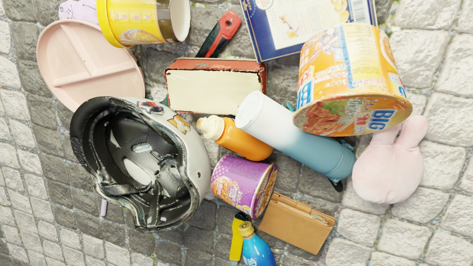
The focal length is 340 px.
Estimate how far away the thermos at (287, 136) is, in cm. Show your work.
Opposite edges: (239, 105), (352, 167)
Actual span parallel to the image plane ≈ 20.7 cm
Span in the image = sqrt((352 - 239)^2 + (167 - 105)^2) = 129 px
Distance from the camera = focal length * actual span / span in the image = 340 * 20.7 / 129 = 54.6 cm
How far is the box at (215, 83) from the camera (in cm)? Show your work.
Opposite edges: (165, 83), (266, 89)
Actual span parallel to the image plane ≈ 17.2 cm
Span in the image = sqrt((266 - 165)^2 + (89 - 83)^2) = 101 px
Distance from the camera = focal length * actual span / span in the image = 340 * 17.2 / 101 = 57.9 cm
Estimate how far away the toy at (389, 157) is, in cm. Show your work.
Opposite edges: (393, 126), (392, 203)
Actual span parallel to the image plane ≈ 12.4 cm
Span in the image = sqrt((393 - 392)^2 + (203 - 126)^2) = 77 px
Distance from the camera = focal length * actual span / span in the image = 340 * 12.4 / 77 = 54.8 cm
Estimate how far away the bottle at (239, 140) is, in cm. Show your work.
Opposite edges: (199, 118), (270, 155)
Actual span parallel to the image plane ≈ 13.8 cm
Span in the image = sqrt((270 - 199)^2 + (155 - 118)^2) = 80 px
Distance from the camera = focal length * actual span / span in the image = 340 * 13.8 / 80 = 58.6 cm
